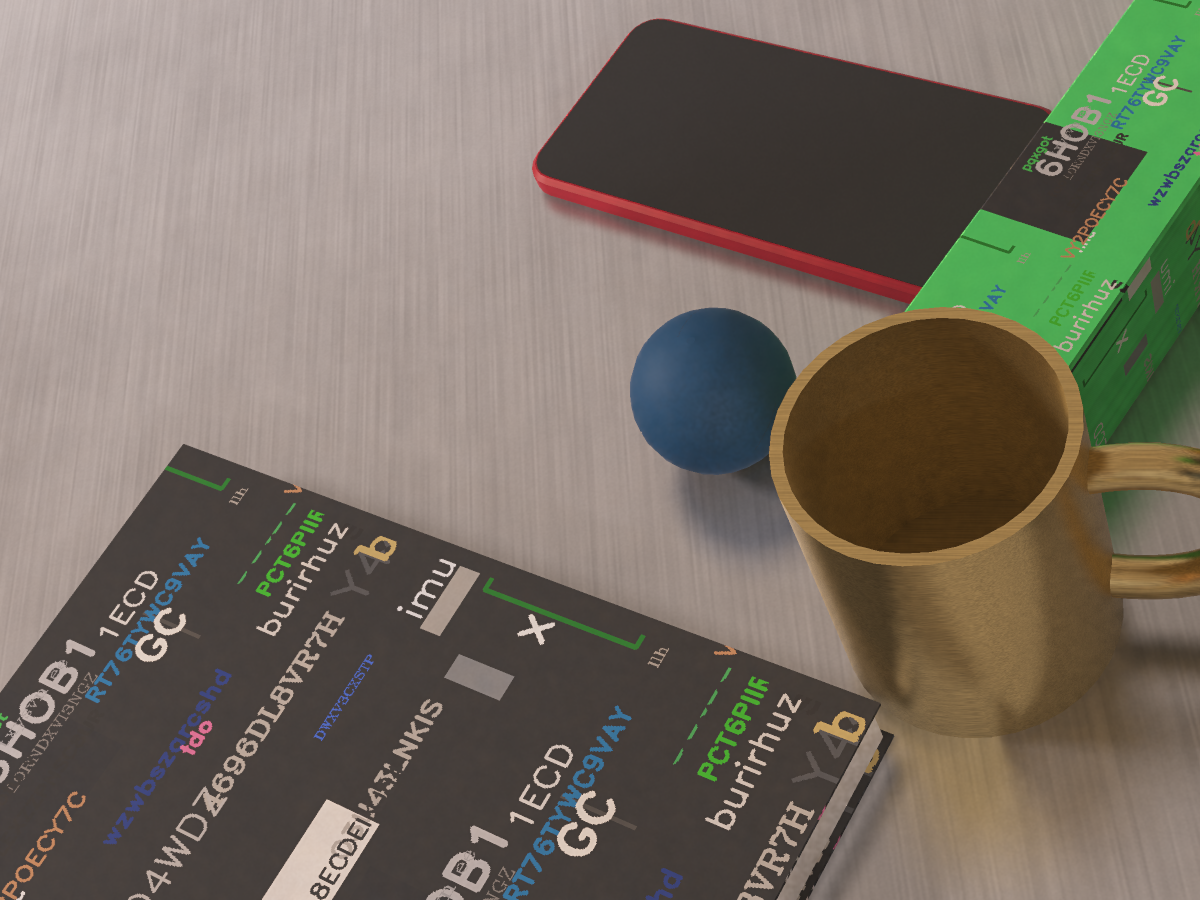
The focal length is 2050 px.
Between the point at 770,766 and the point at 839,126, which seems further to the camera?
the point at 839,126

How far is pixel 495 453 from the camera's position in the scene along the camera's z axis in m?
0.565

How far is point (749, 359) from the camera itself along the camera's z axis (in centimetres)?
50.7

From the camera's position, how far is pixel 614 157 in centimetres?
60.6

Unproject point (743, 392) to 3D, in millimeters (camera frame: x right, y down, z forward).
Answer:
(35, -14, 506)

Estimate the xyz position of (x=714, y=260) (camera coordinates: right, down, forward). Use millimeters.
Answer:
(32, -54, 581)

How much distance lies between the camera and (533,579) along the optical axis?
1.691 ft

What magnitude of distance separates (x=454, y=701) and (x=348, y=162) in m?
0.221

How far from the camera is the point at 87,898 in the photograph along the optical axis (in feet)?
1.645

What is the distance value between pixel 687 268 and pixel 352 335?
103mm

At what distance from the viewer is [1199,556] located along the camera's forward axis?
45.0cm

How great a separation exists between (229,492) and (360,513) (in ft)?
0.141

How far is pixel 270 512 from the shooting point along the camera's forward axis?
556 mm

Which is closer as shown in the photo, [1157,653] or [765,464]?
[1157,653]

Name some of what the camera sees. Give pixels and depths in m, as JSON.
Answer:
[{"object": "ball", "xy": [710, 390], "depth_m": 0.505}]

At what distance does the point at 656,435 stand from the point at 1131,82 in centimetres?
14.9

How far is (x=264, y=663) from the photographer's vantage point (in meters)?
0.526
